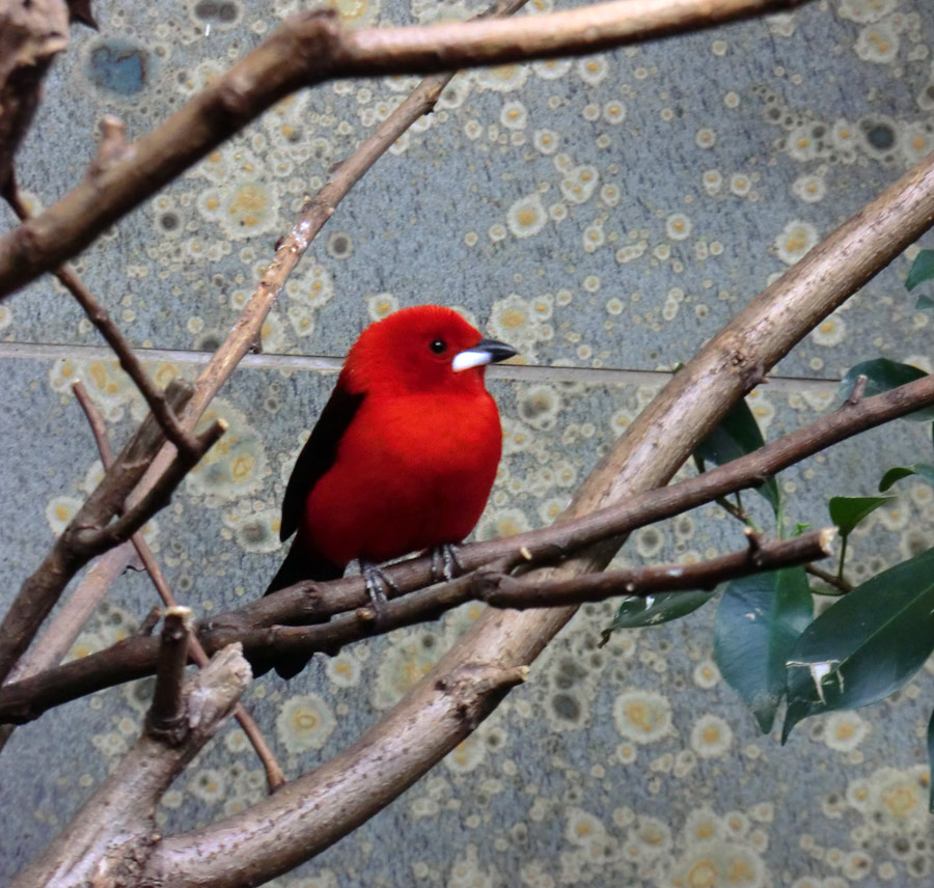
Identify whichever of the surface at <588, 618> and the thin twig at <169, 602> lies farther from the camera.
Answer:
The surface at <588, 618>
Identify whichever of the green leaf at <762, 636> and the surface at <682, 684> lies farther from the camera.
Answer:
The surface at <682, 684>
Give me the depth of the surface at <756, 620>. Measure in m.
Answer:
0.575 meters
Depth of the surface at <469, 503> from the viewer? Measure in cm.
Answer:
62.0 centimeters
